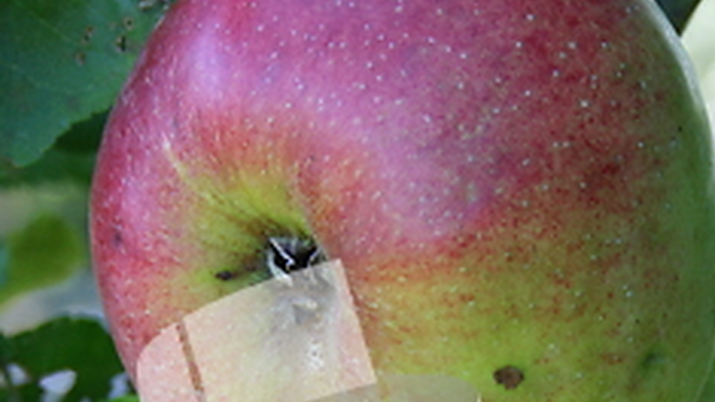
Which of point column 62, row 373 and point column 31, row 62 is the camera farther from? Point column 62, row 373
The green and red apple at column 415, row 190 — depth (inches)? About 9.3 inches
What's the camera depth reading for point column 491, row 366 (inches)? About 9.6 inches
Point column 296, row 175 — depth (inches)? About 9.5 inches
I want to know how far the green and red apple at column 415, row 190 is from point column 31, row 62. (in inches) About 2.8 inches
How far apart, point to point, are point column 491, row 366 and point column 62, row 373 (inches)? About 4.0 inches
